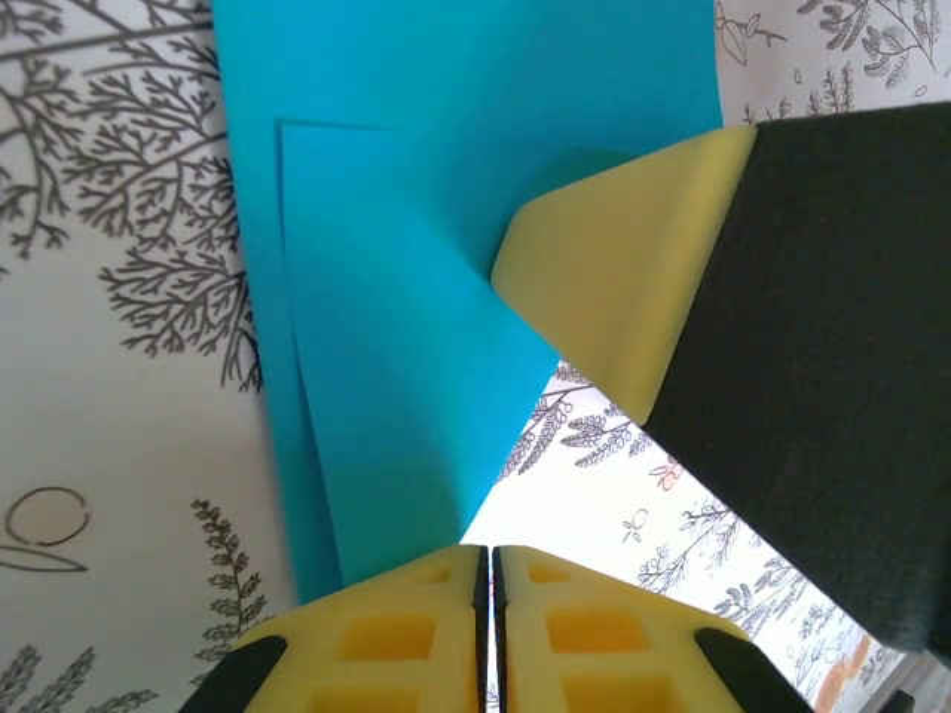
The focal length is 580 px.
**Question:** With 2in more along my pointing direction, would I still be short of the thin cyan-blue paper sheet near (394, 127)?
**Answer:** no

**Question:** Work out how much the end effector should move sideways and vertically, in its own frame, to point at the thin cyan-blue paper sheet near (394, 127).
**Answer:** 0.5in to the left, then 2.6in up

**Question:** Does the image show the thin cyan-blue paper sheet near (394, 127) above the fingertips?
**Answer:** yes

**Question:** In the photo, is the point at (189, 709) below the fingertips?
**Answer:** yes

